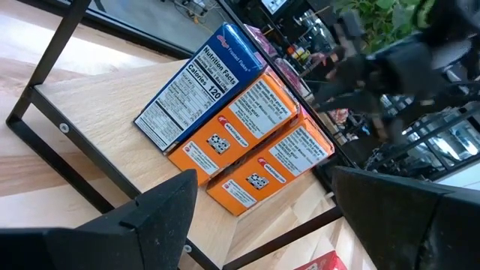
> What distance is the blue cereal box located at (223, 67) from the camera at in meters?
0.175
> depth from camera for the orange box located at (262, 109)
Answer in meters.
0.184
> Say how far the orange box located at (262, 109) is from the blue cereal box located at (223, 67). Answer in meters.
0.042
> Check whether the width of the blue cereal box located at (223, 67) is under 0.02 meters. Reply YES or NO.
NO
